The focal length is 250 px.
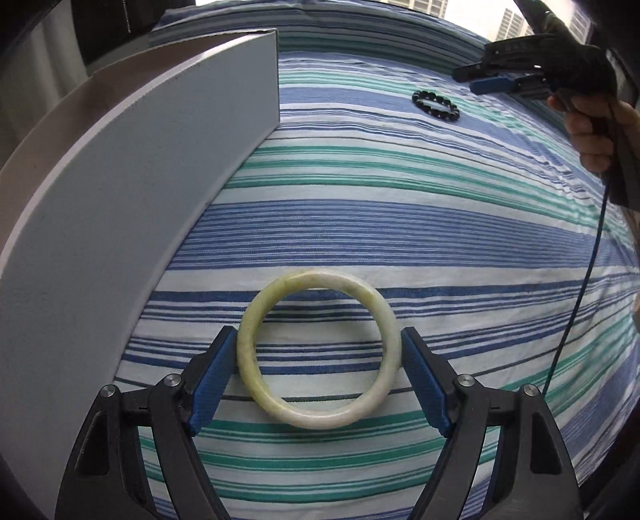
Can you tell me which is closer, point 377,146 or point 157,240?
point 157,240

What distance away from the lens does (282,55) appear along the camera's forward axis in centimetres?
32.4

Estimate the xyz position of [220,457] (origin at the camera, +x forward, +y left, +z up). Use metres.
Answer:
(0.091, 0.049, -0.098)

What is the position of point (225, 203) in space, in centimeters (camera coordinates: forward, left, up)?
(16.0, 6.3, 4.3)

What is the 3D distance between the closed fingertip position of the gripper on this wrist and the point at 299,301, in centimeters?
1.8

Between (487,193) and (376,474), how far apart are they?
236 mm

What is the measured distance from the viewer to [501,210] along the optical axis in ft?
0.579

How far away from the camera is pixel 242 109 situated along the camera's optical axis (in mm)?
143

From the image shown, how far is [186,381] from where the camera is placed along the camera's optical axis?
0.220 ft

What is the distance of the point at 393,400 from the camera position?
110 millimetres

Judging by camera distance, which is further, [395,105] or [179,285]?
[395,105]

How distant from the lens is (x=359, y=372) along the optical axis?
0.383ft

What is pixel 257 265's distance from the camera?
140 millimetres

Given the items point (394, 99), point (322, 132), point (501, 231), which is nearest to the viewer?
point (501, 231)

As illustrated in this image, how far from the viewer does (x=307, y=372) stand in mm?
116

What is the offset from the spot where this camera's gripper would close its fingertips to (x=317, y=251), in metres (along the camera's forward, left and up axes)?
(0.016, 0.000, 0.043)

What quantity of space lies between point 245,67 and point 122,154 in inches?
4.03

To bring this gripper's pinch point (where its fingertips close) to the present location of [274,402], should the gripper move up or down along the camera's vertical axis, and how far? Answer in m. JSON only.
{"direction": "down", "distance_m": 0.024}

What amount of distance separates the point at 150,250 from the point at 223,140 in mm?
85

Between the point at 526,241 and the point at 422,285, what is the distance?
5.14 inches

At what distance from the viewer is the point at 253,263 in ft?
0.462

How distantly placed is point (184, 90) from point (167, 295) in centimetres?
11.6

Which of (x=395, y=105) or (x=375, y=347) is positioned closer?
(x=375, y=347)

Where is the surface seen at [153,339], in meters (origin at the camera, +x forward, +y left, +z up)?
(0.116, 0.095, -0.043)

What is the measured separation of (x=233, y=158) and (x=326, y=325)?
133 mm

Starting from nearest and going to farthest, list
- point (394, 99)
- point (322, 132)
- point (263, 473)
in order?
point (263, 473) < point (322, 132) < point (394, 99)

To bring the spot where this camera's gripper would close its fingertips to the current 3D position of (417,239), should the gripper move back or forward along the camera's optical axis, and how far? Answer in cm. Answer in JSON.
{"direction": "forward", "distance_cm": 2.4}
